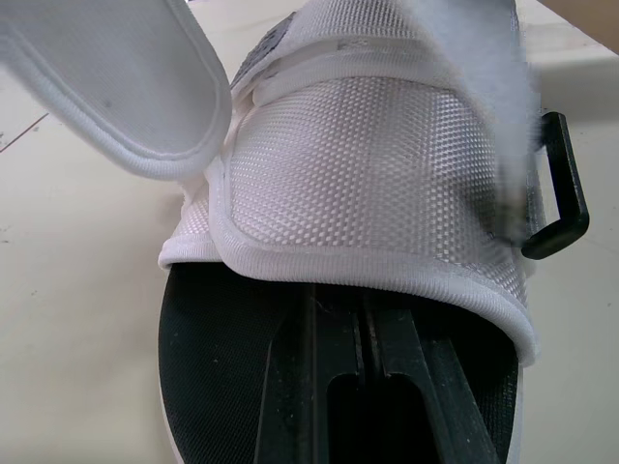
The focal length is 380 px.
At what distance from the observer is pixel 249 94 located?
107 millimetres

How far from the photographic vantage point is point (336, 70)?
0.09 metres

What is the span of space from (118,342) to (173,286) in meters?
0.04

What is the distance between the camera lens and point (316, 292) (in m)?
0.07

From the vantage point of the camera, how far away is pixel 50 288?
0.14m

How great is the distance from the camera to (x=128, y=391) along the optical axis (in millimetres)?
105

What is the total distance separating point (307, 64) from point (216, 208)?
0.138ft

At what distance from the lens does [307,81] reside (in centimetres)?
9.4

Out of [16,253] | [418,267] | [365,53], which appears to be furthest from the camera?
[16,253]

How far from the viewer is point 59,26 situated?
7.4cm

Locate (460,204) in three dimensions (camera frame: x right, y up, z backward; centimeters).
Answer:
(2.9, 0.5, -7.5)

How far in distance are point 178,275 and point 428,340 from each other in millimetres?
62

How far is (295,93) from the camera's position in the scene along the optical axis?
3.78 inches

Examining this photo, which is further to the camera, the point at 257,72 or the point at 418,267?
the point at 257,72

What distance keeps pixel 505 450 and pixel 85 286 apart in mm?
136

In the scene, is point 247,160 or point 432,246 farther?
point 247,160

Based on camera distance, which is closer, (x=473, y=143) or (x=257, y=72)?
(x=473, y=143)

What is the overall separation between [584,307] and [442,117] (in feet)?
0.24

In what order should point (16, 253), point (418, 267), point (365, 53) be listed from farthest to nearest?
point (16, 253) > point (365, 53) > point (418, 267)

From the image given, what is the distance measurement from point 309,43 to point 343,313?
0.07 metres

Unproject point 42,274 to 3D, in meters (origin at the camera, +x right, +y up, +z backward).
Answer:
(-0.102, -0.016, -0.143)

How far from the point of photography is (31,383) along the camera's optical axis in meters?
0.11

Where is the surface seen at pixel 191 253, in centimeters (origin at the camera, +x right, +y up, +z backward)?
(-2.8, -0.5, -9.0)
